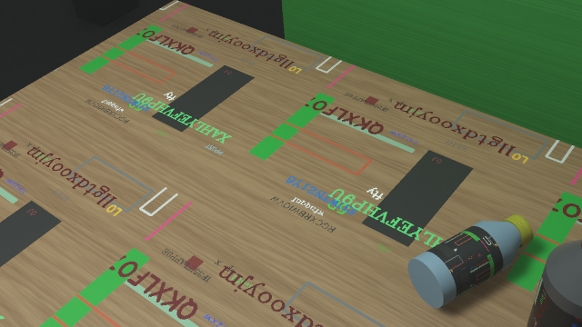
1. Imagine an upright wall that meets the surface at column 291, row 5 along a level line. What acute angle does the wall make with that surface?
approximately 0°
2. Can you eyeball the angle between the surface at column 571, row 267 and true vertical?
approximately 37°
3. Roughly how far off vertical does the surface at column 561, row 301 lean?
approximately 1°
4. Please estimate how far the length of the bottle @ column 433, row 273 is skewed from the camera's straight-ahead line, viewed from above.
approximately 62°
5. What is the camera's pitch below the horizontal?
approximately 42°
